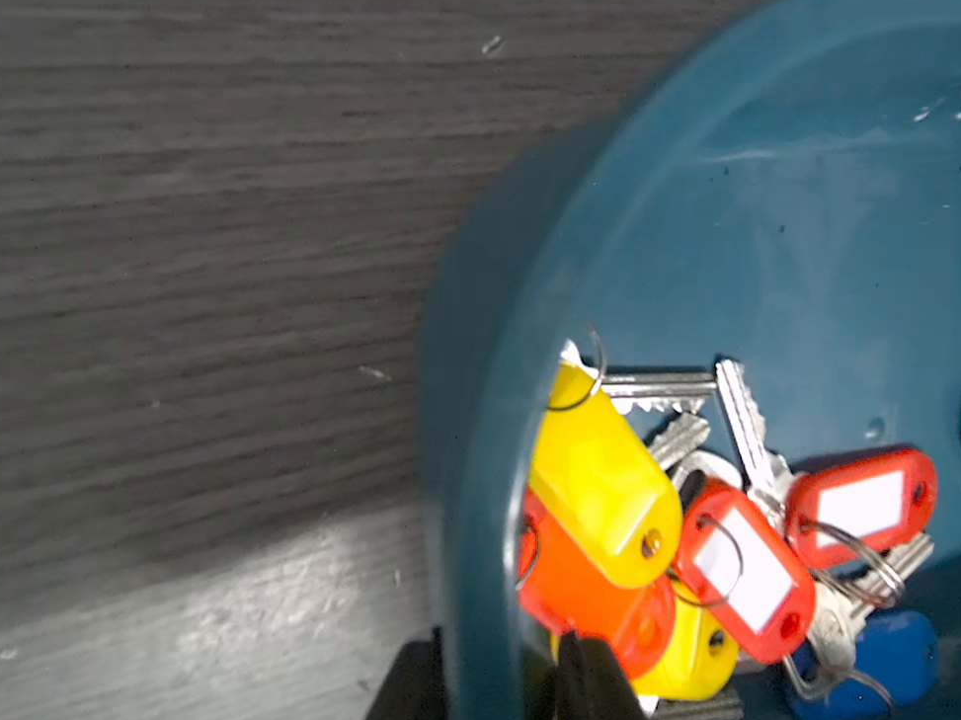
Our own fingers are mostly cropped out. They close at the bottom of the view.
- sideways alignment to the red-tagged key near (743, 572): 5.0 cm to the right.
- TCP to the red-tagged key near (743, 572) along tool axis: 3.1 cm.
